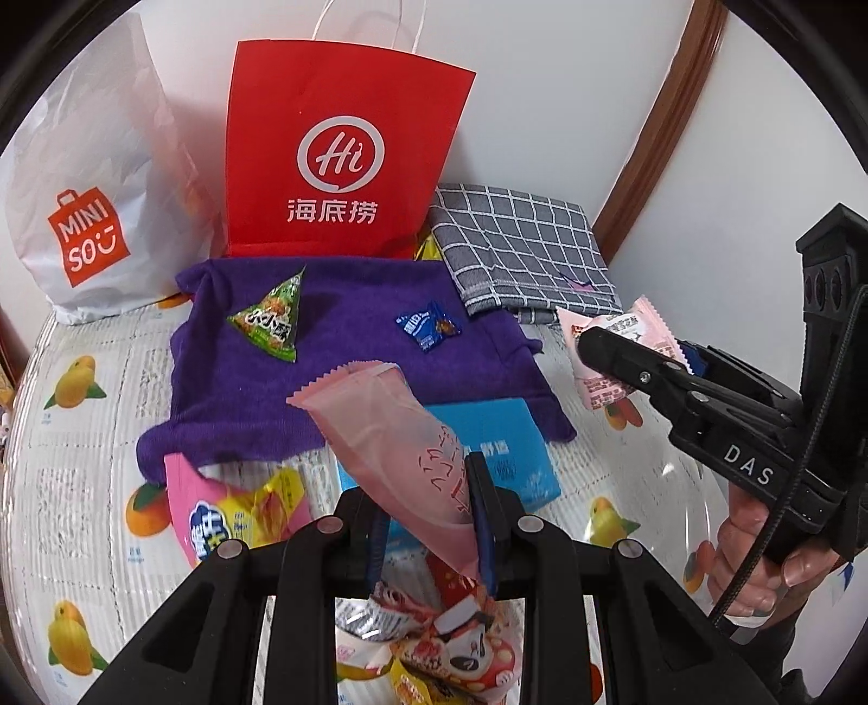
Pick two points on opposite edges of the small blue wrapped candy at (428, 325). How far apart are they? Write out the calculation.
Physical size ≈ 4.1 cm
Edge pixels: (420, 310), (438, 344)
Size in pixels = sqrt((438 - 420)^2 + (344 - 310)^2) = 38 px
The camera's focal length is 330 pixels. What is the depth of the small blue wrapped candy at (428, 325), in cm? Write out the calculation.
Distance from the camera = focal length * physical size / size in pixels = 330 * 4.1 / 38 = 35.6 cm
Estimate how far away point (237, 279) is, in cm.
30.4
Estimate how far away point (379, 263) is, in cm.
36.5
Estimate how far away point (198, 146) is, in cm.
26.3
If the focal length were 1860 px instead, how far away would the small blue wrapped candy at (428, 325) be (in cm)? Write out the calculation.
Distance from the camera = focal length * physical size / size in pixels = 1860 * 4.1 / 38 = 200.7 cm
